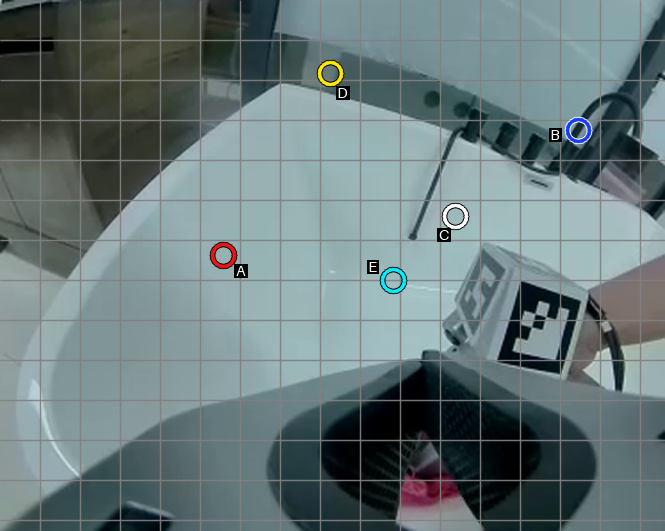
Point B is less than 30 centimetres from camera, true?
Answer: no
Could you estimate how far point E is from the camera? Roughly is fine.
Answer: 81 centimetres
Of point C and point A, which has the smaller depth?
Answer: point A
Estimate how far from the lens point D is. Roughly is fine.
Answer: 89 centimetres
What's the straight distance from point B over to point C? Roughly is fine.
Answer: 42 centimetres
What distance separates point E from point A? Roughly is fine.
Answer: 55 centimetres
